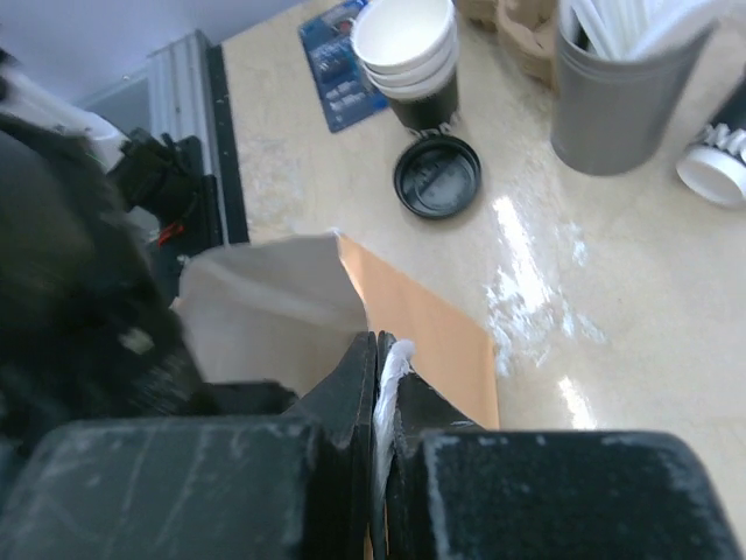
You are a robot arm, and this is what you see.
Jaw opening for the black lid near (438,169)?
9.0 cm
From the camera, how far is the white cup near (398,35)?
40.2 cm
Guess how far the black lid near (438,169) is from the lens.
49.5 cm
